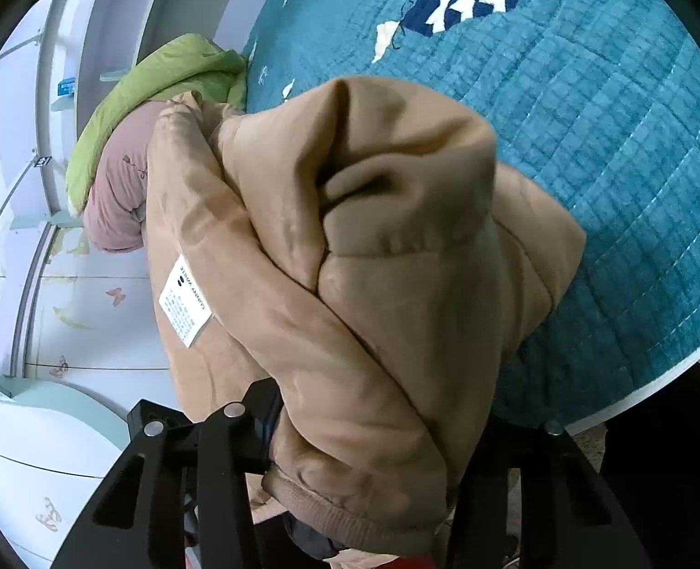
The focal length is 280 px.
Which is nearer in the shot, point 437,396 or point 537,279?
point 437,396

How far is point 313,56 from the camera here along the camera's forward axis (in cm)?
28.8

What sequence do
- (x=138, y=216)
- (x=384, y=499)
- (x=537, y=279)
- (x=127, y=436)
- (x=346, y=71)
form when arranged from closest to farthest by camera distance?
(x=384, y=499)
(x=537, y=279)
(x=346, y=71)
(x=138, y=216)
(x=127, y=436)

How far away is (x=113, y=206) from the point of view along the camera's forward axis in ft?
1.434

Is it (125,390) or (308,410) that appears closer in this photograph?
(308,410)

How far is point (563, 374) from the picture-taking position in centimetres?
10.2

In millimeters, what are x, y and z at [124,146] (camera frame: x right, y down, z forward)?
(-435, -270, 367)

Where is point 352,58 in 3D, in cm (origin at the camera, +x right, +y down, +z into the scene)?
(0.3, -23.8, 22.8)

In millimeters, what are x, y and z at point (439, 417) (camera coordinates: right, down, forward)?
(23, 34, 64)

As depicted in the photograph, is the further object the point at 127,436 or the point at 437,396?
the point at 127,436

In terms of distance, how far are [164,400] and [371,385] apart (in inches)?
39.51

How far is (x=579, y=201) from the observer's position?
0.317ft

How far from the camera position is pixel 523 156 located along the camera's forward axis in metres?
0.117

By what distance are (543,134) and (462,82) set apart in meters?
0.068

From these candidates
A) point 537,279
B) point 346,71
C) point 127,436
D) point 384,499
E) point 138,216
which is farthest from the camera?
point 127,436

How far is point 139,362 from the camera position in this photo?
30.23 inches

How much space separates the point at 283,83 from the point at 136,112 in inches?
12.74

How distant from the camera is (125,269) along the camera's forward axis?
36.38 inches

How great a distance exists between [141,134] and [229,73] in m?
0.278

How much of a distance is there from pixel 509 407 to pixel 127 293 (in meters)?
1.236

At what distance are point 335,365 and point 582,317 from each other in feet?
0.386

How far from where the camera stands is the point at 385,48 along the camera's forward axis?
18.8 centimetres

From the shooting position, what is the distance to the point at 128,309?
845mm
